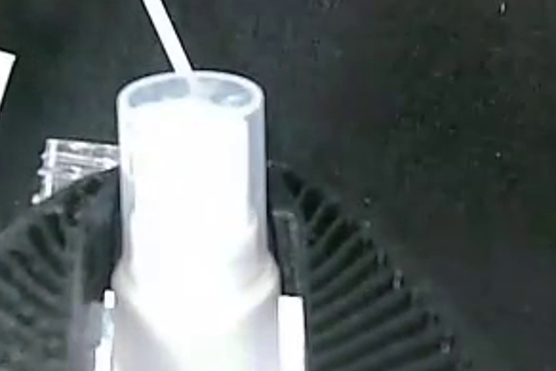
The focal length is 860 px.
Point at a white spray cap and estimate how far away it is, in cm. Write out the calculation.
Location: (195, 282)
Edge pixels: (124, 251), (267, 251)
Apparent span = 267 - 124 = 143 px
Physical span ≈ 2.0 cm
Depth = focal length * physical span / apparent span = 860 * 2.0 / 143 = 12.0 cm
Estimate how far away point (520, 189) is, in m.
0.175
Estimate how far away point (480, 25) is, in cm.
17.8
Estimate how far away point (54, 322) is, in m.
0.100
